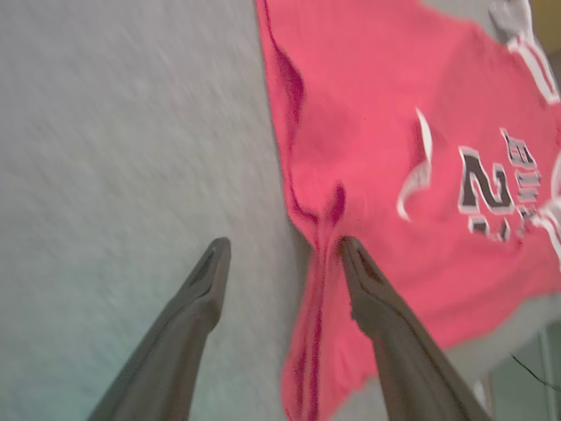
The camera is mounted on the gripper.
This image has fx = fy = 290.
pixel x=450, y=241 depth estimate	19.1 cm
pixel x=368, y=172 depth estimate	15.2 cm
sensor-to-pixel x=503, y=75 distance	28.7 cm
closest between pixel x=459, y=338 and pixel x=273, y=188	pixel x=273, y=188
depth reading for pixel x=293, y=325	13.5 cm
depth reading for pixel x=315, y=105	14.1 cm
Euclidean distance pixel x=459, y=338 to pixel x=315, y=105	19.8 cm
